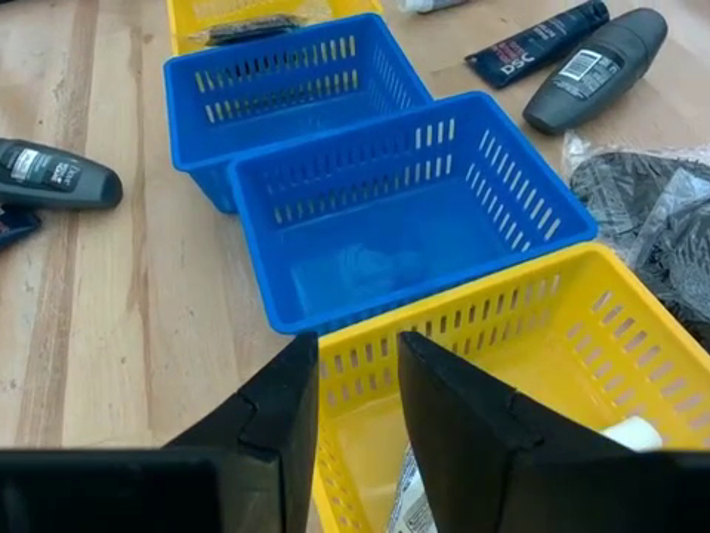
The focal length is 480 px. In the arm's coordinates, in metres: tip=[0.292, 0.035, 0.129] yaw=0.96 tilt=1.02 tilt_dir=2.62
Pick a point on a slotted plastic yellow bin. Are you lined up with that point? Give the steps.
Slotted plastic yellow bin: at (559, 323)
Where the gripper would land if it went straight down: (376, 488)
Gap right in the image ≈ 0.096 m
Gap up in the image ≈ 0.068 m
Image right, in the arm's axes = (cos(yaw), sin(yaw)) = (cos(0.96), sin(0.96)) = (0.574, 0.819)
Image up, in the arm's axes = (-sin(yaw), cos(yaw)) = (-0.819, 0.574)
Move = gap right * image right + gap up * image up = 0.096 * (0.574, 0.819) + 0.068 * (-0.819, 0.574) = (-0.001, 0.118) m
New position = tip + move = (0.292, 0.035) + (-0.001, 0.118) = (0.291, 0.153) m
Distance to move = sqrt((-0.001)^2 + 0.118^2) = 0.118 m
Lined up (within 0.02 m)? 0.118 >= 0.02, so no
